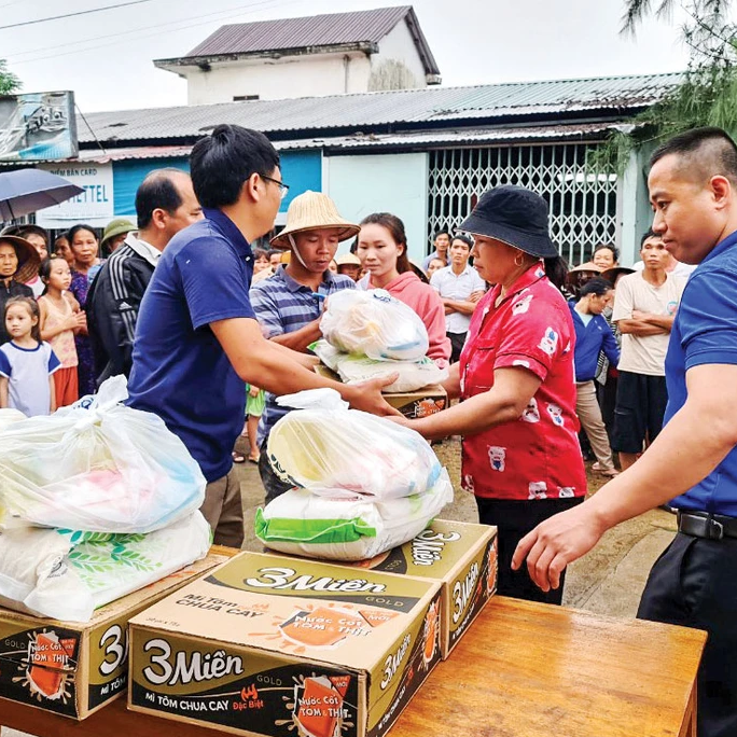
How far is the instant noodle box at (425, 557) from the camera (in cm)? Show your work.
Edge pixels: (354, 562), (445, 657)
True span ≈ 25.1 cm
Span in the image = √((445 − 354)² + (657 − 562)²) = 132 px
Focal length ≈ 800 px
Distance = focal length × true span ÷ span in the image = 800 × 25.1 ÷ 132 = 152.1 cm
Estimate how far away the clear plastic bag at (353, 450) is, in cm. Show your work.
Edge pixels: (273, 425), (434, 484)
True span ≈ 32.9 cm
Span in the image = √((434 − 273)² + (484 − 425)²) = 171 px
Distance = focal length × true span ÷ span in the image = 800 × 32.9 ÷ 171 = 153.9 cm
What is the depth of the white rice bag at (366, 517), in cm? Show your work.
Edge pixels: (255, 529), (452, 502)
True span ≈ 37.4 cm
Span in the image = √((452 − 255)² + (529 − 502)²) = 199 px
Distance = focal length × true span ÷ span in the image = 800 × 37.4 ÷ 199 = 150.4 cm
